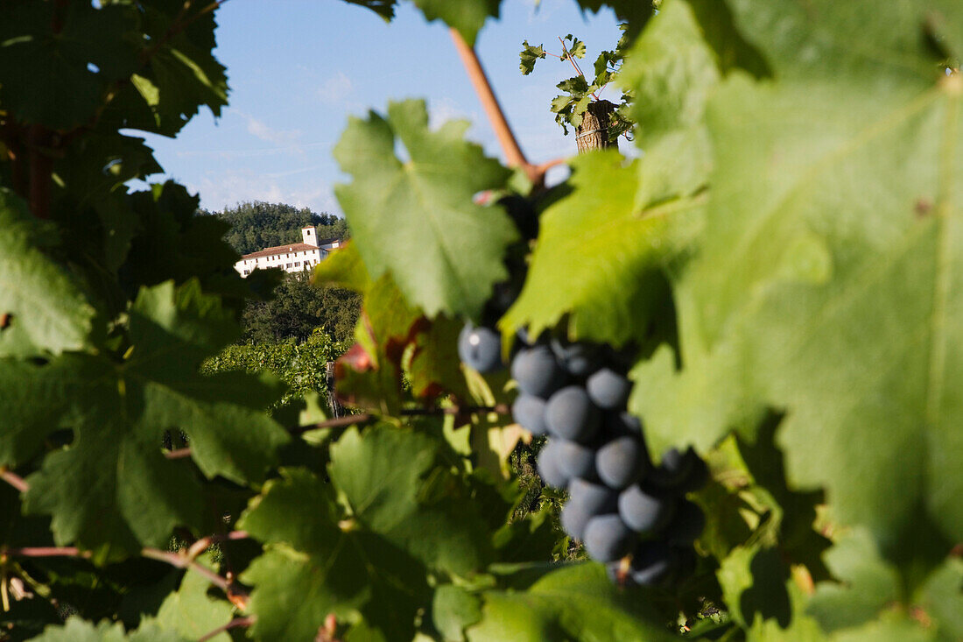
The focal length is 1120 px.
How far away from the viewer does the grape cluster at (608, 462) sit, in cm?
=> 31.1 centimetres.
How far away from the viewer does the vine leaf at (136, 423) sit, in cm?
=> 35.2 centimetres.
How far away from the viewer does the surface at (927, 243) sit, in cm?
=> 21.5 centimetres.
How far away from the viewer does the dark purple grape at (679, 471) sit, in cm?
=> 30.4 centimetres.
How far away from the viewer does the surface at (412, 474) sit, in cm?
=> 34.6 centimetres.
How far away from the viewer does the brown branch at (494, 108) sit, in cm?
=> 31.4 centimetres.
